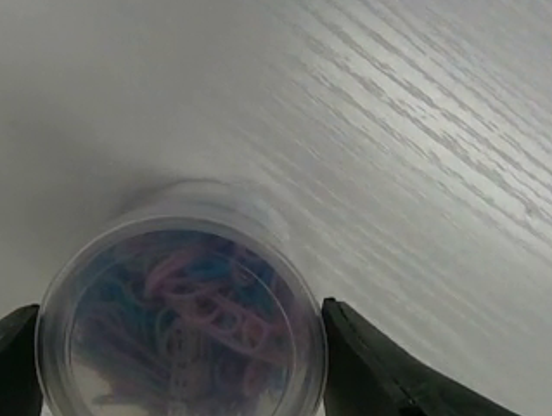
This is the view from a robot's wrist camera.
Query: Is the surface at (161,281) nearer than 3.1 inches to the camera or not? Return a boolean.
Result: false
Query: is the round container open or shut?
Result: looks shut, with a clear lid
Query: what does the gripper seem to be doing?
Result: gripping a round clear container
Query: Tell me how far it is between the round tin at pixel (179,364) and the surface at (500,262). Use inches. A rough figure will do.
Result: approximately 4 inches
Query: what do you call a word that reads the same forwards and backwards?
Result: it's called a palindrome, like 'level'.
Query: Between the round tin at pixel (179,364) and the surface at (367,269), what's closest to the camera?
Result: the round tin at pixel (179,364)
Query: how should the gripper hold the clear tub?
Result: gently by its sides, without squeezing hard
